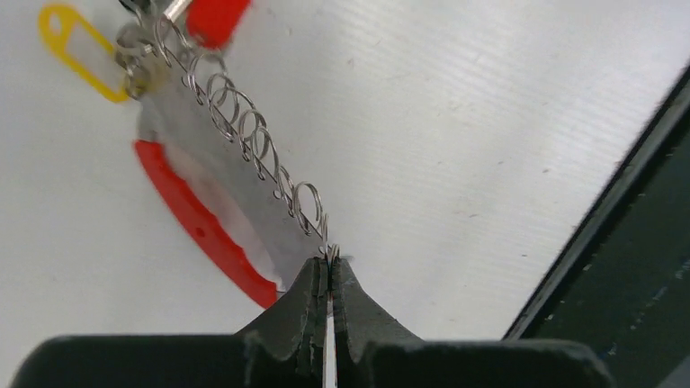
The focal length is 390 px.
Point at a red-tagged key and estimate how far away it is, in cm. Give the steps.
Pixel: (207, 27)
Opposite edges: (186, 24), (237, 24)
Apparent size = 237 - 186 = 51 px
Actual size ≈ 2.3 cm
Depth = focal length * actual size / apparent size = 390 * 2.3 / 51 = 17.6 cm
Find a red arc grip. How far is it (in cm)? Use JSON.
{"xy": [199, 221], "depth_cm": 22.2}
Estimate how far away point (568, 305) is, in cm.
27.6
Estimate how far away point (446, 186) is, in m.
0.232
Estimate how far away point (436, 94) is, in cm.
20.8
